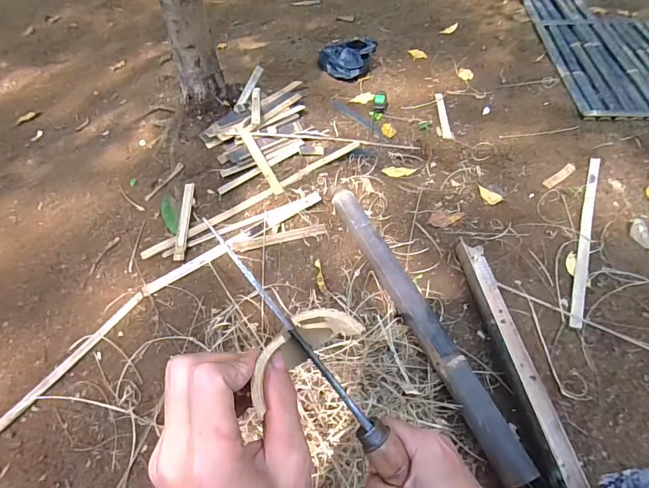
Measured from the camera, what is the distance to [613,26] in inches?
71.03

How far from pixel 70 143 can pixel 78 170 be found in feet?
0.598

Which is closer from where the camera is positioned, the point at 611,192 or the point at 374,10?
the point at 611,192

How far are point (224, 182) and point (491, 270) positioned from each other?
72.9cm

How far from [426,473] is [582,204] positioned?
3.422 ft

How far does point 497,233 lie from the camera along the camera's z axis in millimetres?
1061

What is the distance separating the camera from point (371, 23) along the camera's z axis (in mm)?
1929

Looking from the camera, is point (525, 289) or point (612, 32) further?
point (612, 32)

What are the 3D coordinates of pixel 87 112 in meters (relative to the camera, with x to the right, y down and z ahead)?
(-0.875, -0.485, 1.520)

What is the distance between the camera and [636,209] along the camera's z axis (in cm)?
109.8

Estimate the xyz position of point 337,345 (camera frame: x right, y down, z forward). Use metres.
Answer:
(0.027, 0.216, 0.876)

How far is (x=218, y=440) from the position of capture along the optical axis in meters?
0.196

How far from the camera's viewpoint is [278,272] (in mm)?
983

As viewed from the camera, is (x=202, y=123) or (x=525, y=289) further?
(x=202, y=123)

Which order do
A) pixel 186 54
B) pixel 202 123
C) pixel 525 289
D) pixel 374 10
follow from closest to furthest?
pixel 525 289, pixel 186 54, pixel 202 123, pixel 374 10

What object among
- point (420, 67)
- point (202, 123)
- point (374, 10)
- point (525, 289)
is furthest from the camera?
point (374, 10)

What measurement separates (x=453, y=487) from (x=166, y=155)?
1.149 metres

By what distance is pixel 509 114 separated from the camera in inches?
55.27

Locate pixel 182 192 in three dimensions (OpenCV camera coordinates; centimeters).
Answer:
(-39.4, -14.3, 113.8)

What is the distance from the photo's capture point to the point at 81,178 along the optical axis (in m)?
1.255

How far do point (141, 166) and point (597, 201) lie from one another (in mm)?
1309

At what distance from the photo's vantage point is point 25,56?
75.23 inches

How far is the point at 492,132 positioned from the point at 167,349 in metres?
1.163
